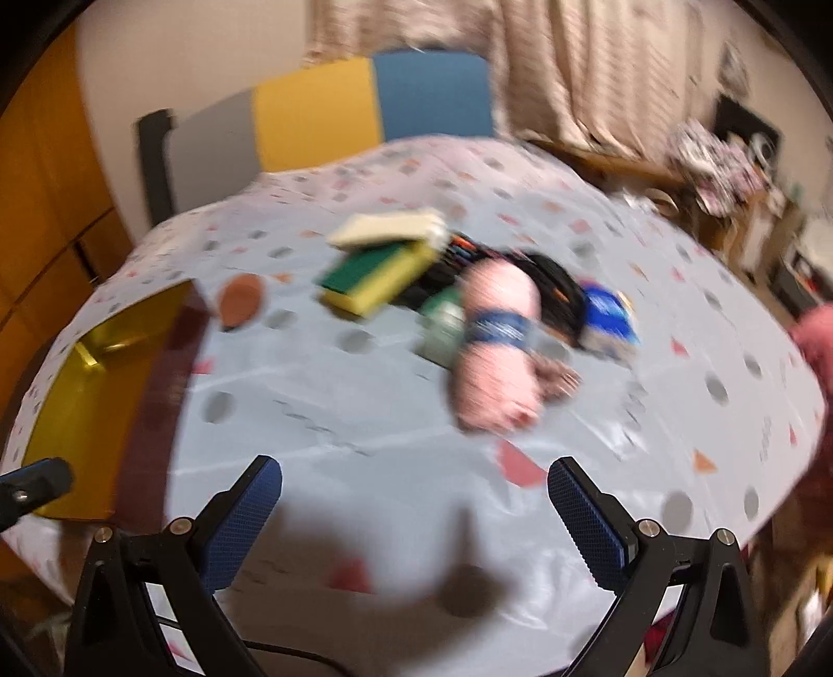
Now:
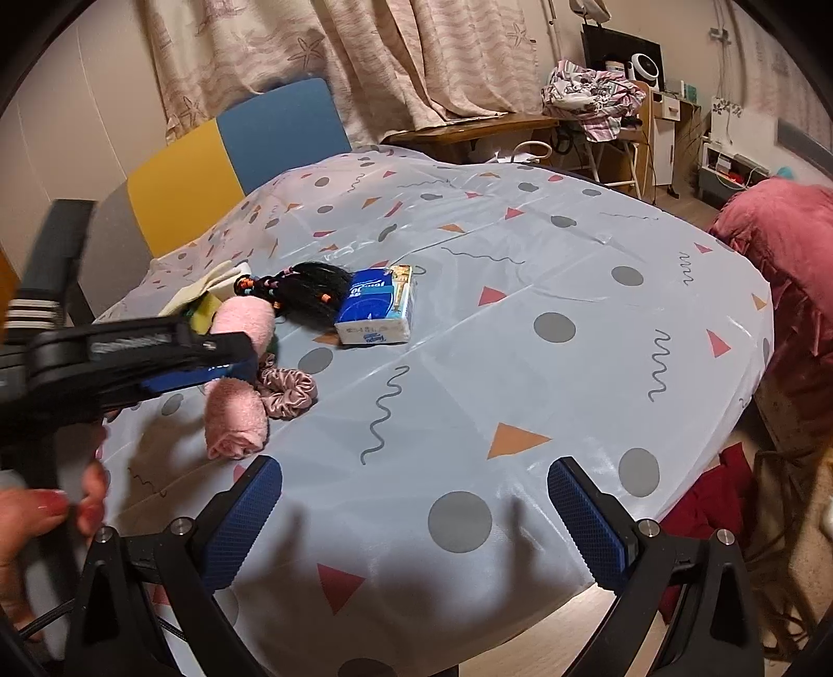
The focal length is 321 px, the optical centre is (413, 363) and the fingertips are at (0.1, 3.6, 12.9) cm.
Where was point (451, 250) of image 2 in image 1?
[642, 293]
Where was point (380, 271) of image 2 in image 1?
[611, 294]
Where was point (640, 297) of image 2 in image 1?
[759, 387]
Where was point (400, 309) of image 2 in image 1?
[635, 336]
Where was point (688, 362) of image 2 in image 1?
[778, 443]
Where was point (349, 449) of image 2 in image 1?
[611, 445]
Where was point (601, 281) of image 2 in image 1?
[738, 364]
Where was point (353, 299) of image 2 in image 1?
[598, 311]
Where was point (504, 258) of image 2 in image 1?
[680, 317]
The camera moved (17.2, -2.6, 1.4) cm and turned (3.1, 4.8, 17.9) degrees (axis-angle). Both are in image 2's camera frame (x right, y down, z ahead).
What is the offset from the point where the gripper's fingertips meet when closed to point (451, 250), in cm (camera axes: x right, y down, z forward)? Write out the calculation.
Match in image 1: (642, 293)
Lens distortion: too large to triangulate
Depth by eye ≈ 31.4 cm
Right of the camera ≈ 3.8 cm
Down from the camera ≈ -11.6 cm
Offset = (right, down, depth) - fingertips = (3.8, -11.6, 31.4) - (0.1, 3.6, 12.9) = (3.7, -15.2, 18.5) cm
Would the fingertips close on that exact spot? no
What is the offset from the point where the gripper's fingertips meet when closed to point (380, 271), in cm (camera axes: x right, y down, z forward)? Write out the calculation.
Match in image 1: (611, 294)
Lens distortion: too large to triangulate
Depth by eye ≈ 26.8 cm
Right of the camera ≈ -2.9 cm
Down from the camera ≈ -7.9 cm
Offset = (right, down, depth) - fingertips = (-2.9, -7.9, 26.8) - (0.1, 3.6, 12.9) = (-3.0, -11.5, 13.9) cm
Would the fingertips close on that exact spot? no
